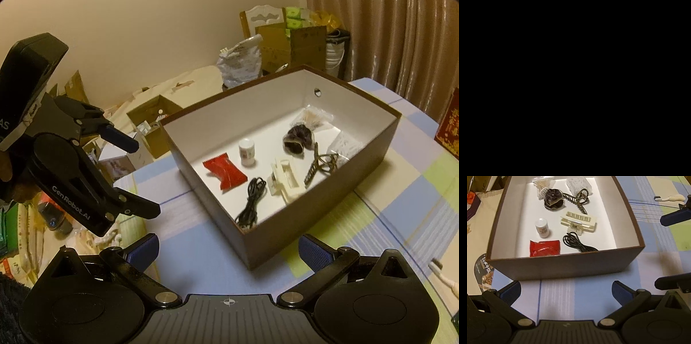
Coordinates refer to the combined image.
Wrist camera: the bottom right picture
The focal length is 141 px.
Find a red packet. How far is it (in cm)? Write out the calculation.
Location: (545, 248)
Edge pixels: (529, 248), (560, 248)
Apparent span = 560 - 529 = 31 px
Actual span ≈ 6.8 cm
Distance from the camera = focal length * actual span / apparent span = 141 * 6.8 / 31 = 30.9 cm
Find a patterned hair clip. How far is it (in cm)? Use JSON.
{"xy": [580, 198], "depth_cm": 36.5}
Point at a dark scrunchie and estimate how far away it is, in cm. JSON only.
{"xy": [552, 198], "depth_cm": 34.8}
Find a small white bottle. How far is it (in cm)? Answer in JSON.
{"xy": [541, 227], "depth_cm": 29.9}
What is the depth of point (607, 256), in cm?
20.5
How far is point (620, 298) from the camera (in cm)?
10.8
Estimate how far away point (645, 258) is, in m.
0.31
